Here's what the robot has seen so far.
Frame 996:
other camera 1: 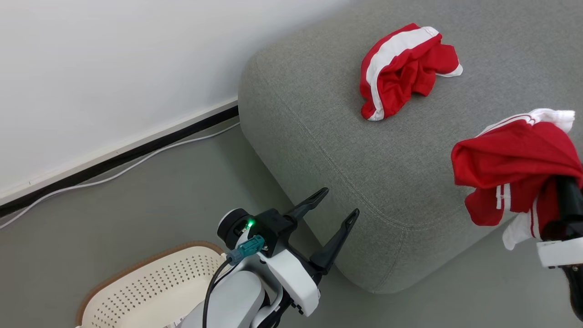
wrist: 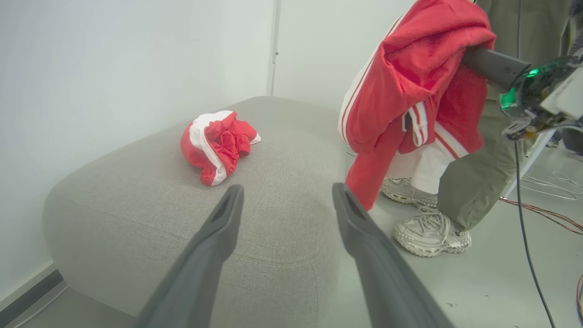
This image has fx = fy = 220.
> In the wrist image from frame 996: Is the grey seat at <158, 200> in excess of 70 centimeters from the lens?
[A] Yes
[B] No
[B] No
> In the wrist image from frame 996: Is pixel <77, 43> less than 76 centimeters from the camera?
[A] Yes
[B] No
[A] Yes
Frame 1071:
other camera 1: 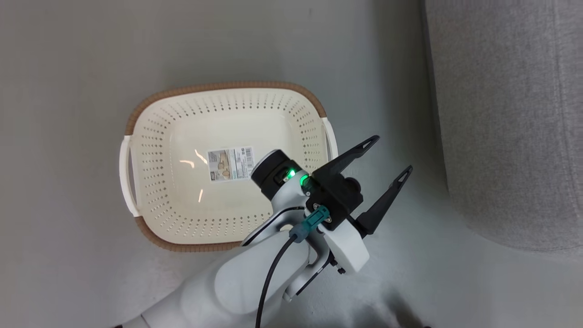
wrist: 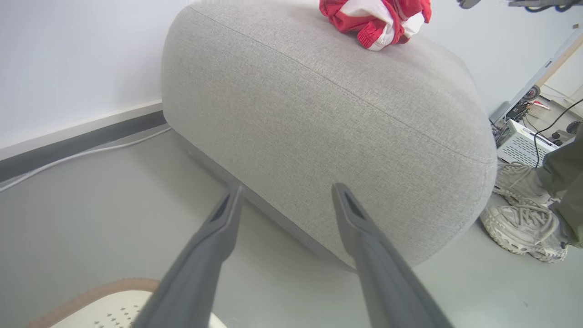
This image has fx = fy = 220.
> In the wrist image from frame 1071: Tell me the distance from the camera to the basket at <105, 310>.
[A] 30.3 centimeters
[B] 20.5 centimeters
[B] 20.5 centimeters
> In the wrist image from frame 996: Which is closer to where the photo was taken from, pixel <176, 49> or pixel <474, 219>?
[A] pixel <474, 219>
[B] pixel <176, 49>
[A] pixel <474, 219>
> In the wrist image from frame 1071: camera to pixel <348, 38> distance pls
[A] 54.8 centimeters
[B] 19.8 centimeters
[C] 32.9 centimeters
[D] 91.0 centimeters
[C] 32.9 centimeters
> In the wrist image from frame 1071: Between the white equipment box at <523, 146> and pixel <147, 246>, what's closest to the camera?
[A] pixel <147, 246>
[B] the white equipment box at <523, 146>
[A] pixel <147, 246>
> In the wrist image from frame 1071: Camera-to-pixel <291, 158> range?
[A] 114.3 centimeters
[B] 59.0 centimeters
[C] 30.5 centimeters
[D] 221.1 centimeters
[C] 30.5 centimeters
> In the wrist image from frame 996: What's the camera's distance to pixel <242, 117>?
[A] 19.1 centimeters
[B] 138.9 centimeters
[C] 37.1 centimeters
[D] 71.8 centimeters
[D] 71.8 centimeters
